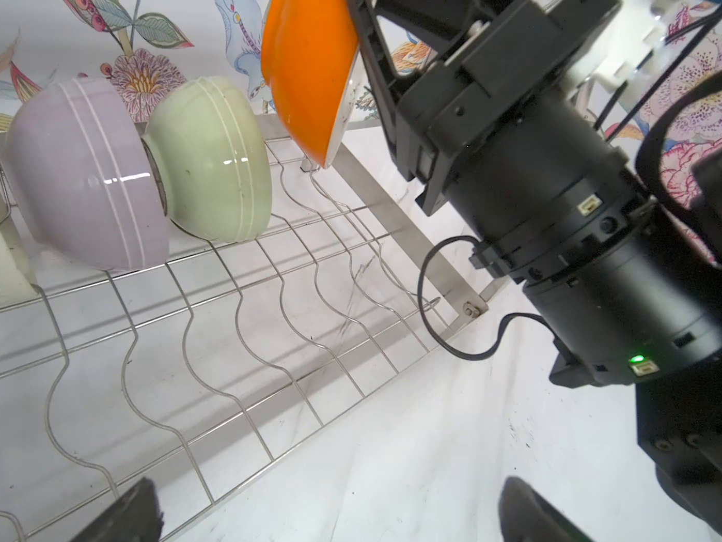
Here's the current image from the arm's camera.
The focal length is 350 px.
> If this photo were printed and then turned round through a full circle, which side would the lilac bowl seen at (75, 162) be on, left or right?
Left
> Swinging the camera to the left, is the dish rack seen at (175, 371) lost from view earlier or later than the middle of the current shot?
Later
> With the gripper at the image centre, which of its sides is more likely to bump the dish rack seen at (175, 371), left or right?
Left
